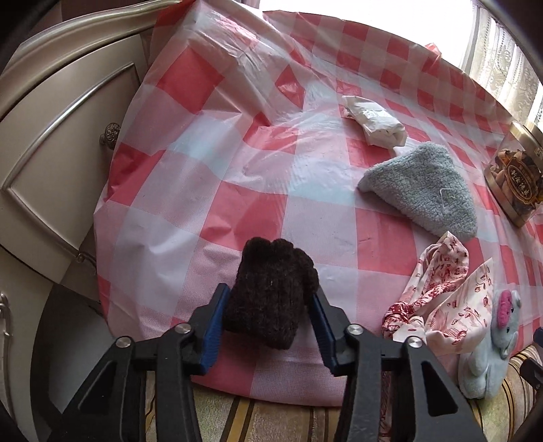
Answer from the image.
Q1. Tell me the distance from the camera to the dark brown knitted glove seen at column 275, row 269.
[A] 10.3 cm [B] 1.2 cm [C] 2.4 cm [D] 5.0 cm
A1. [A]

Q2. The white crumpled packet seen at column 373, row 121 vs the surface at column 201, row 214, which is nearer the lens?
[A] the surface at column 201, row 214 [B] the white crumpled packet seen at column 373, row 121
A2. [A]

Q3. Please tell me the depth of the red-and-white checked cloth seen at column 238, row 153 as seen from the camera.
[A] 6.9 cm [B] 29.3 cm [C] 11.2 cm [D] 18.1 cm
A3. [D]

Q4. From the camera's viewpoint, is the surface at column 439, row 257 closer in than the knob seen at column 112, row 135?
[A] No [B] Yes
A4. [B]

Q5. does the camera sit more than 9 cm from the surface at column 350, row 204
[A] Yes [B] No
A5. [A]

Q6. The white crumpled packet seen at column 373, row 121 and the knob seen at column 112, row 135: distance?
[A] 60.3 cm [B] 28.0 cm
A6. [B]

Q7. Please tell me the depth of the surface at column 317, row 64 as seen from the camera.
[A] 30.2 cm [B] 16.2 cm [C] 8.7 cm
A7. [A]

